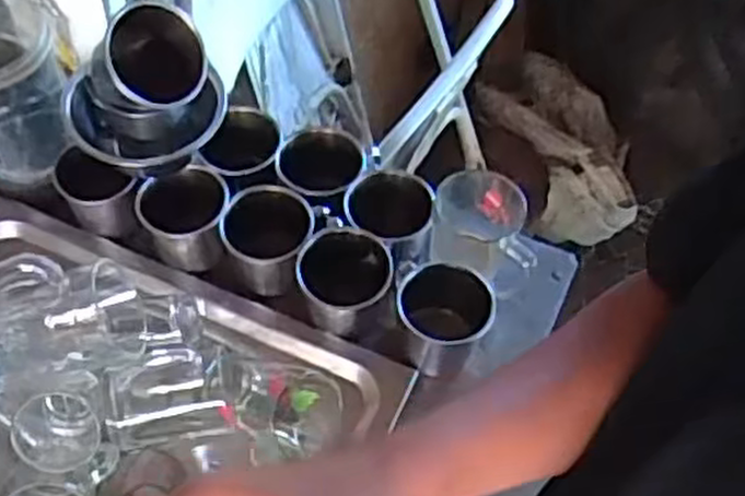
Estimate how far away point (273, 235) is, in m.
0.638
